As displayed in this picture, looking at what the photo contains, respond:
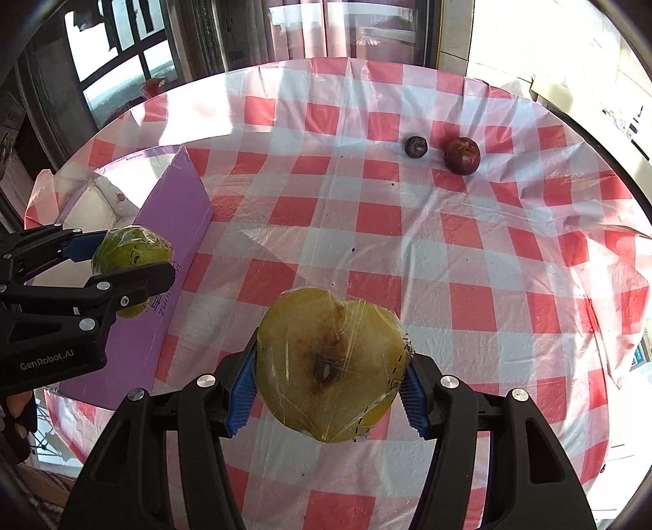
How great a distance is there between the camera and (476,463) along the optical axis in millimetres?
150

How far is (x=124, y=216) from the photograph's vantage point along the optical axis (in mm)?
352

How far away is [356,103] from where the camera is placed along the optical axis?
348 mm

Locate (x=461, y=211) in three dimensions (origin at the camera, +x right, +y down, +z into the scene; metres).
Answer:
(0.191, -0.084, 0.316)

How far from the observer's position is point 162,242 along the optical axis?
0.132 m

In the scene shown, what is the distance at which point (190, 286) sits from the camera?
0.887 feet

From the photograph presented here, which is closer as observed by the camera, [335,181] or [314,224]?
[314,224]

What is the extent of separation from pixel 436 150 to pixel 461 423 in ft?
1.473

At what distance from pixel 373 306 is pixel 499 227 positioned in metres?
0.317

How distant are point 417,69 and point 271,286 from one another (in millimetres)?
393

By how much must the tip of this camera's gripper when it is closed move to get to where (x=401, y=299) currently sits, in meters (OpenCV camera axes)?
(0.075, -0.007, 0.120)

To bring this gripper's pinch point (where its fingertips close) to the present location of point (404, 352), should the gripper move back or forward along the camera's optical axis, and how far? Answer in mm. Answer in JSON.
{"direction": "back", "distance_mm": 41}

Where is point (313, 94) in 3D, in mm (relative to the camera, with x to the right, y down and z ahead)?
(-22, -289, 339)

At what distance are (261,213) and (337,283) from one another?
0.496ft

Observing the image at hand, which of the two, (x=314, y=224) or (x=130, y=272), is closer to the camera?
(x=130, y=272)

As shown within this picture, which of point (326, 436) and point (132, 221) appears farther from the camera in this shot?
point (132, 221)

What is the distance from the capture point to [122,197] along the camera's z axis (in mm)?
321

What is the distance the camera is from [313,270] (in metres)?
0.273

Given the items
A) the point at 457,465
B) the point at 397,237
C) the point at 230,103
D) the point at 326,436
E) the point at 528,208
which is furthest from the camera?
the point at 230,103

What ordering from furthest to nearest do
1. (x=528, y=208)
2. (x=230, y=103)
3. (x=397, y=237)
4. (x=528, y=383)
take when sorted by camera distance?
(x=230, y=103), (x=528, y=208), (x=397, y=237), (x=528, y=383)

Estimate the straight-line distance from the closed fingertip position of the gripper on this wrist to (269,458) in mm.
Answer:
144

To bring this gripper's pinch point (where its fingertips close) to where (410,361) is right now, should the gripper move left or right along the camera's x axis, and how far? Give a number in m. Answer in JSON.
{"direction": "right", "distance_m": 0.031}

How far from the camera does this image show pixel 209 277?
276 millimetres

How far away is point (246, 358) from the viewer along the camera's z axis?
0.298ft

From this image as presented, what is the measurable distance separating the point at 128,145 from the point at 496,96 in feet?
2.266

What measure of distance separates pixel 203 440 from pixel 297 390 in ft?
0.144

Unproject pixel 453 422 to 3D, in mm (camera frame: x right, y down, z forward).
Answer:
(35, 43, 55)
